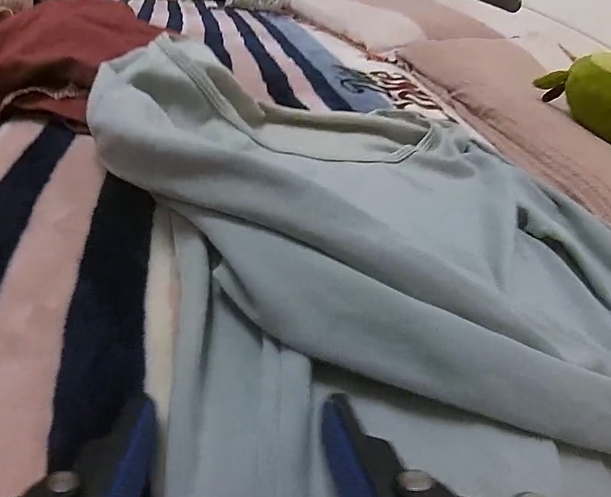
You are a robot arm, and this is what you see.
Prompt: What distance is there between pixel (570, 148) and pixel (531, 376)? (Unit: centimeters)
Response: 37.1

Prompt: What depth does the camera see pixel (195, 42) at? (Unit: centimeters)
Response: 29.7

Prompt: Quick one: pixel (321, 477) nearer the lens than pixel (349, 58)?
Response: Yes

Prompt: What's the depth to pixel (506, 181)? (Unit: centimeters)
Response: 32.1

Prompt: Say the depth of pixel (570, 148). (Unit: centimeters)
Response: 39.6

